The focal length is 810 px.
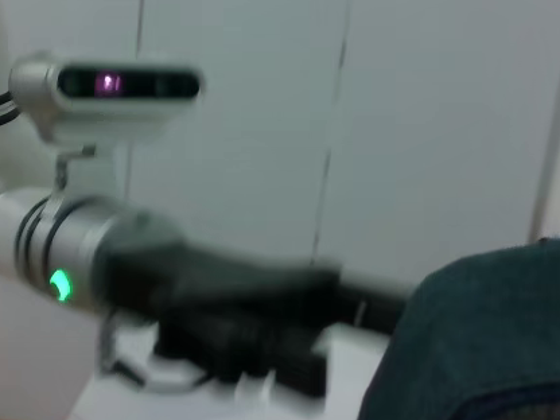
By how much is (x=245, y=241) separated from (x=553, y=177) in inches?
18.95

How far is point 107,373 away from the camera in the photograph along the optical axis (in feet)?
1.808

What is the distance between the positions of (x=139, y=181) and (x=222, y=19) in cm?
30.1

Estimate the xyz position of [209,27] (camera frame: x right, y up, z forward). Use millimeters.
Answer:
(-109, 282, 1247)

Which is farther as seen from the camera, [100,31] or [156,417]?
[100,31]

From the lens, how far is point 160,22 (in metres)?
1.257

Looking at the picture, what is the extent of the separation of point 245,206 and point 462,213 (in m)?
0.339

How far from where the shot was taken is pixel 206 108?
1.287m

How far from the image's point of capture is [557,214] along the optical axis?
3.907 feet

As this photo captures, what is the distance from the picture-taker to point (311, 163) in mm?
1291

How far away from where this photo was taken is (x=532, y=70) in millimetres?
1200

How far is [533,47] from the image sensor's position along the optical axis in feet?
3.910

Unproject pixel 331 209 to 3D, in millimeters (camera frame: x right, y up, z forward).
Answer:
(83, 1, 1307)

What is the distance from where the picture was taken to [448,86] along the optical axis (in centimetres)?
122.7

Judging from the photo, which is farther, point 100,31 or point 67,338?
point 67,338

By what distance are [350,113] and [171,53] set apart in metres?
0.297

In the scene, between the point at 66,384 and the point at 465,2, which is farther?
the point at 66,384
